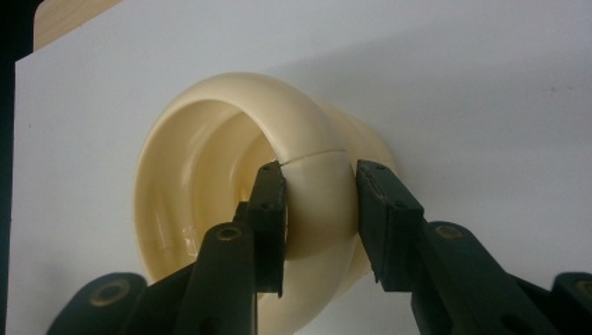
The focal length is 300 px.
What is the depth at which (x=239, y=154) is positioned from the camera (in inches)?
6.02

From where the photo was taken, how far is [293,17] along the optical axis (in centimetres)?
20.9

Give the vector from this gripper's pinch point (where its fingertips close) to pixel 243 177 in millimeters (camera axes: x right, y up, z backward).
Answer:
(-36, 1, -47)

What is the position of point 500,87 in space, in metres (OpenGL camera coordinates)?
(0.100, 0.039, -0.147)

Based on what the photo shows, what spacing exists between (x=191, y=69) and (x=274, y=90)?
0.21 metres

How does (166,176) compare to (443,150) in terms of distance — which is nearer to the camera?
(166,176)

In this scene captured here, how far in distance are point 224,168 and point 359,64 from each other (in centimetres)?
10.3

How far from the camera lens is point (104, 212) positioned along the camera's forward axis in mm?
326

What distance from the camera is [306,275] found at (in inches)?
3.08

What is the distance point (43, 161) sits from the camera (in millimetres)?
407

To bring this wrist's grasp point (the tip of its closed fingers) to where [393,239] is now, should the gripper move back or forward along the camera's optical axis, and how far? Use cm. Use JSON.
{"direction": "back", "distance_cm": 4.0}

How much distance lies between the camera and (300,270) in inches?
3.07

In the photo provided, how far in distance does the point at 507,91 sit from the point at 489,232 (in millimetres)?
69

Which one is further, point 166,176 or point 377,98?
point 377,98

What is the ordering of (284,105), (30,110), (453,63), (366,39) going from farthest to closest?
(30,110), (366,39), (453,63), (284,105)

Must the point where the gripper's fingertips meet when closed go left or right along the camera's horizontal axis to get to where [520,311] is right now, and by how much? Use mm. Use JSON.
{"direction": "right", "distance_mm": 26}

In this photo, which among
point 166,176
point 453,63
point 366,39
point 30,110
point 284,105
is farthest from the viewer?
point 30,110

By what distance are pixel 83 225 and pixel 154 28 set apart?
236mm

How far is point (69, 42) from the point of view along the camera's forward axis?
0.38 meters

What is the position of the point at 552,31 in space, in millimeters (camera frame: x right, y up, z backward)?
(117, 62, -138)

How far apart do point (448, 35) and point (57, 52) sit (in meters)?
0.47

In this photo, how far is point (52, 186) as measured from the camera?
1.285 ft

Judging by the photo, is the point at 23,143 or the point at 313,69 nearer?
the point at 313,69

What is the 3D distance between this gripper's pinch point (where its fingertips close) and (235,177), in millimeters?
59

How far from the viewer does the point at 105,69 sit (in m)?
0.33

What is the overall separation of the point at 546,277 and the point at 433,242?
0.377 ft

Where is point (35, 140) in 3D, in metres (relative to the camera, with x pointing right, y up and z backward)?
(-0.365, 0.037, -0.423)
